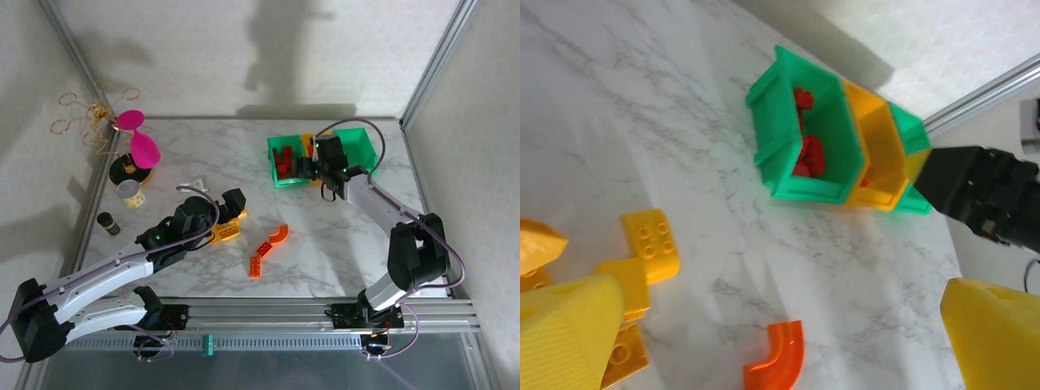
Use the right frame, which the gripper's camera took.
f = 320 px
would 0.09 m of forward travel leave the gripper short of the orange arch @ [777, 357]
yes
